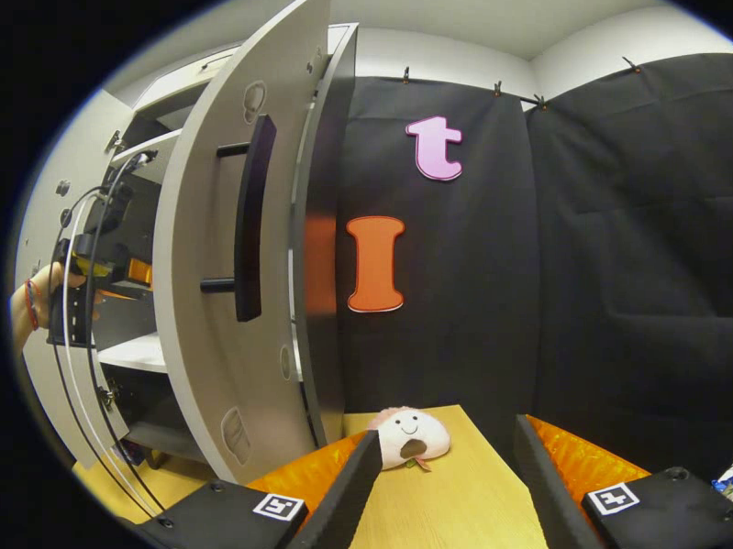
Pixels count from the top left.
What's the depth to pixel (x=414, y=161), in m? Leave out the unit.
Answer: 0.866
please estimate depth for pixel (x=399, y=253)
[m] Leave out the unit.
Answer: 0.855
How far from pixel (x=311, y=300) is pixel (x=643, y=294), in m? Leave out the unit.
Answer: 0.783
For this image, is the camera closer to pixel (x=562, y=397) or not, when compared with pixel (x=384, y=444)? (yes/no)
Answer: No.
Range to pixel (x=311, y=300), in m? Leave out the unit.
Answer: 0.416
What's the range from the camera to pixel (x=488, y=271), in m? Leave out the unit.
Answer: 0.857
